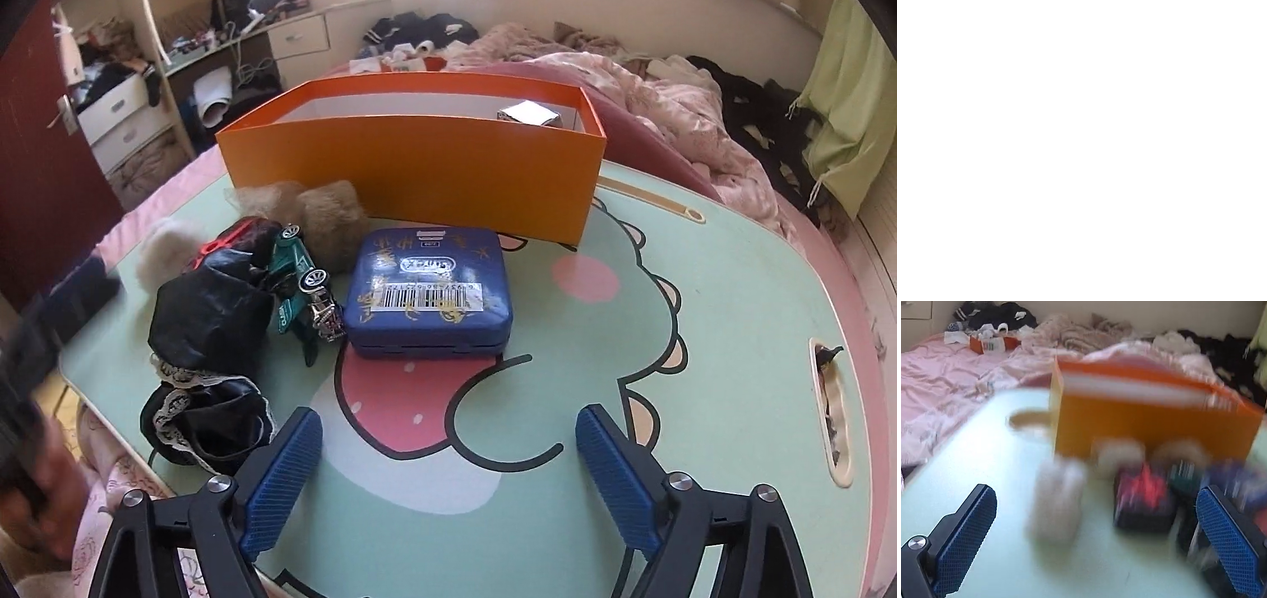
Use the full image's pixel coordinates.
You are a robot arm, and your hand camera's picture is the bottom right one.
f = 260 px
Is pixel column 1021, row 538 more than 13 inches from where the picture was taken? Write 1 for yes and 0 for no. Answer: 0
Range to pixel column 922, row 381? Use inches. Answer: Maybe 28 inches.
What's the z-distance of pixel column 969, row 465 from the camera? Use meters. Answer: Roughly 0.20 meters from the viewpoint.
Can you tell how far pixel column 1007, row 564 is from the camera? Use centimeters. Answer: Maybe 13 centimeters.
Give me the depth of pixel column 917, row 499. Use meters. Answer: Somewhere near 0.15 meters.
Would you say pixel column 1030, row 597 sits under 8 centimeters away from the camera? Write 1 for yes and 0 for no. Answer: 0
